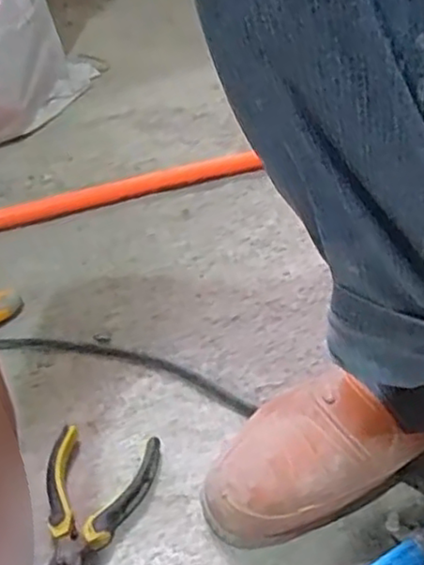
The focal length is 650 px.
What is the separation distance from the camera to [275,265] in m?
0.672

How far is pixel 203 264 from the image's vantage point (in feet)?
2.208

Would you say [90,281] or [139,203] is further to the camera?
[139,203]

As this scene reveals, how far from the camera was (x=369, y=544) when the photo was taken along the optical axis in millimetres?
456

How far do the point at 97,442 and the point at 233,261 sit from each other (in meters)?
0.243

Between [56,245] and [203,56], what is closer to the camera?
[56,245]

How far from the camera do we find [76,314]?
2.055 ft

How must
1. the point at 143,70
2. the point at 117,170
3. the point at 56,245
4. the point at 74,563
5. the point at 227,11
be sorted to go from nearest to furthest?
the point at 227,11 < the point at 74,563 < the point at 56,245 < the point at 117,170 < the point at 143,70

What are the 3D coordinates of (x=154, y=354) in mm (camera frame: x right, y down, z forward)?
(-52, 65, 585)

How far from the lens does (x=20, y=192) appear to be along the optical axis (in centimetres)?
77.4

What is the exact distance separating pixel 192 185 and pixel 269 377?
0.293 m

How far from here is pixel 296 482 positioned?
44.2cm

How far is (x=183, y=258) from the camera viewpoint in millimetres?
684

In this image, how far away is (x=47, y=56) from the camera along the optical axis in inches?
37.17

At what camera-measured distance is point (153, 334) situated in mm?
607

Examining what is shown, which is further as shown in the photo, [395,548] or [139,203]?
[139,203]

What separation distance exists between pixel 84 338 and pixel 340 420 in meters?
0.257

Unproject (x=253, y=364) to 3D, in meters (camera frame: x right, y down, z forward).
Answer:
(0.037, 0.073, 0.579)

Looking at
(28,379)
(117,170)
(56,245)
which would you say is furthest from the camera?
(117,170)

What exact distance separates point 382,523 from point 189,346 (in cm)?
22.4

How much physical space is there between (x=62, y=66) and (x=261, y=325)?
1.865 feet

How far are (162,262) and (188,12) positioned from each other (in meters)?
0.649

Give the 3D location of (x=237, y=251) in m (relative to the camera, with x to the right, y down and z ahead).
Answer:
(0.027, -0.033, 0.688)
